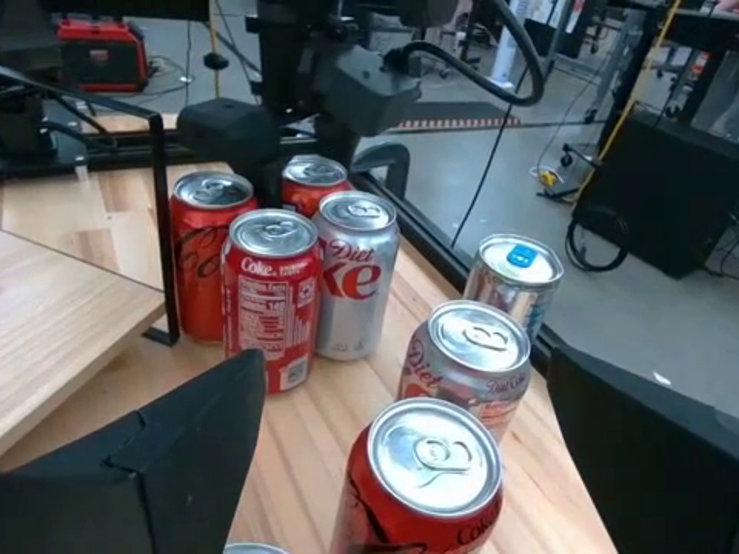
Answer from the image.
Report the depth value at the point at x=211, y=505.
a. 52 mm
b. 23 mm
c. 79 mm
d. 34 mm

c

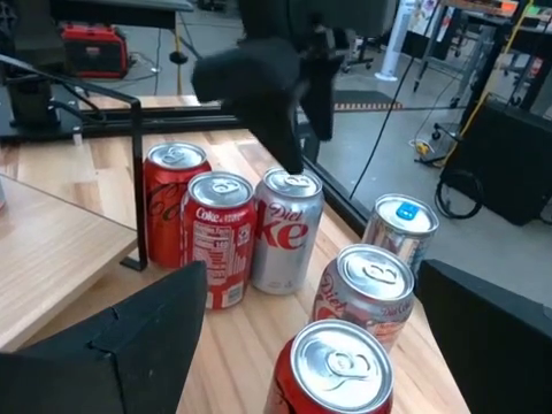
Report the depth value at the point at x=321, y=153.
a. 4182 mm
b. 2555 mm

b

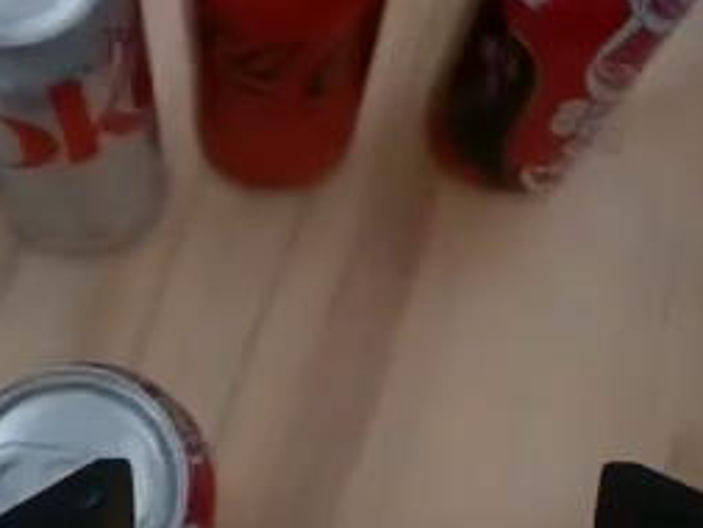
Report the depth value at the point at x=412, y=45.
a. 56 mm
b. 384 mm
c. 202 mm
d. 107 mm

b

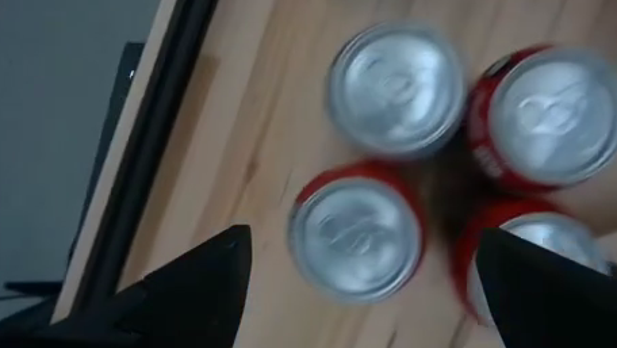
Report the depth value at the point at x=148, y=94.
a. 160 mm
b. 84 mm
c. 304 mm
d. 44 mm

c

